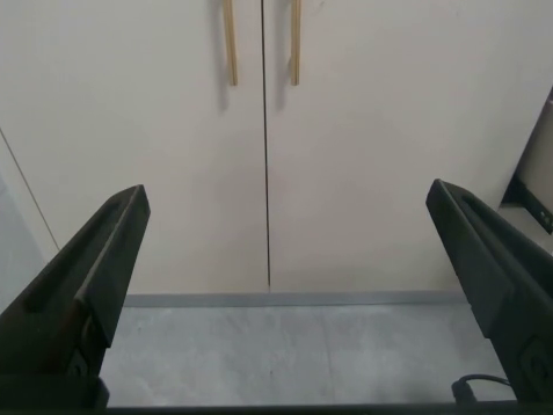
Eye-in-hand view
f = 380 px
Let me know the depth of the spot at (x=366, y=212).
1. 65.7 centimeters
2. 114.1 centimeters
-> 1.
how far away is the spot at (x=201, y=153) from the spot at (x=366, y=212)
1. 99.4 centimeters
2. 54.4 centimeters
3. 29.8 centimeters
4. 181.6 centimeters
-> 3.
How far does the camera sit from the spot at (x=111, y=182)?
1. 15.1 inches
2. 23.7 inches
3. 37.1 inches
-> 2.
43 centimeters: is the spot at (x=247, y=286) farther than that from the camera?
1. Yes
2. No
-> 1.
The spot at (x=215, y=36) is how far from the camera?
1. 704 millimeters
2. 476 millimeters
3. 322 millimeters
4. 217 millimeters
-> 2.
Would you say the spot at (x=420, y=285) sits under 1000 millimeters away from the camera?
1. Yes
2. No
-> 1.
